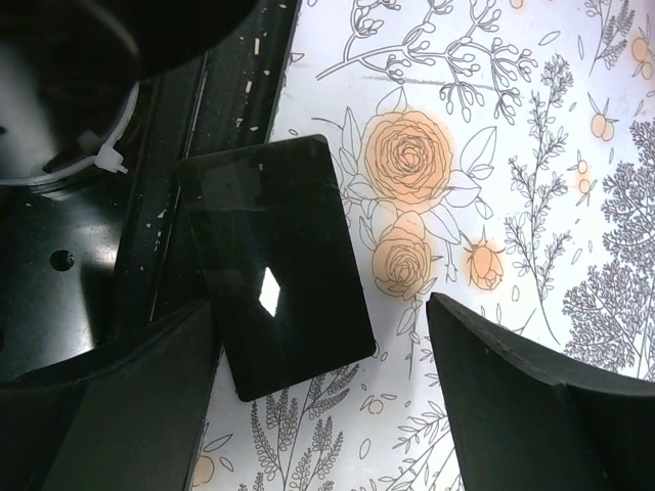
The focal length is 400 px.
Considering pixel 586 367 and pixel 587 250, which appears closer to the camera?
pixel 586 367

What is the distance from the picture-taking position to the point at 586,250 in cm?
18.9

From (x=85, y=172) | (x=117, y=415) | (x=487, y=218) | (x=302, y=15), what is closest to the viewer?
(x=117, y=415)

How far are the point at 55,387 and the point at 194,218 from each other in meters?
0.078

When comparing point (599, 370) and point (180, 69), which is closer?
point (599, 370)

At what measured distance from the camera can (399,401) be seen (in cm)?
15.9

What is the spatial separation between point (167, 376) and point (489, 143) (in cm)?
15.1

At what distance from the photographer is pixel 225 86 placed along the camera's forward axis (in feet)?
0.458

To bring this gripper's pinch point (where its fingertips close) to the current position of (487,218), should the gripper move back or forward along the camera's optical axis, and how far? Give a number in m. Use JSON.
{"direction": "forward", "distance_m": 0.022}

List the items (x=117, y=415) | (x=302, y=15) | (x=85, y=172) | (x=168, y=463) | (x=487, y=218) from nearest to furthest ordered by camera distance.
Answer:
1. (x=117, y=415)
2. (x=168, y=463)
3. (x=85, y=172)
4. (x=302, y=15)
5. (x=487, y=218)

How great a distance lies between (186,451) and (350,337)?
0.067 metres

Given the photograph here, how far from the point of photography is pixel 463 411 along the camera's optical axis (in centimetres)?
11.0

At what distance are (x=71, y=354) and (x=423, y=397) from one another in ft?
0.418

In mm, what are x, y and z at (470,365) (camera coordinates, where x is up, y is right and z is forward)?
(-30, 37, 105)

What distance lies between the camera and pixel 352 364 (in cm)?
15.3

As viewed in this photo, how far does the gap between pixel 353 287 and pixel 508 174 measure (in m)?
0.086

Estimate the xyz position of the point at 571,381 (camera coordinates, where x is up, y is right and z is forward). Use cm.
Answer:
(-2.3, 4.3, 7.0)

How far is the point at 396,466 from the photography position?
160 millimetres

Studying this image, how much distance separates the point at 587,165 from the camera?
0.188 m

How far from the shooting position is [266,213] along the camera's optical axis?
0.458ft

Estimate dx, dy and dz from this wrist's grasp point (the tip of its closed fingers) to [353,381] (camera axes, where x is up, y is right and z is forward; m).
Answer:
(-0.030, 0.011, 0.004)

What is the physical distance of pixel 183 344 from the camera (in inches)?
4.23

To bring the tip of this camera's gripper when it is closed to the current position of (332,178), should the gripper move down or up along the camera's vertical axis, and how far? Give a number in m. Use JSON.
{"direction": "up", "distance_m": 0.046}

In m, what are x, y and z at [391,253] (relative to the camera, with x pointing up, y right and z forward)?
(-0.001, 0.025, 0.157)

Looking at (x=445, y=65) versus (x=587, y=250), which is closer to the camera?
(x=445, y=65)

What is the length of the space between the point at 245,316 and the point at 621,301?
7.22 inches

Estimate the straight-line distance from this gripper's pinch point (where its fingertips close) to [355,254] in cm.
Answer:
2.2
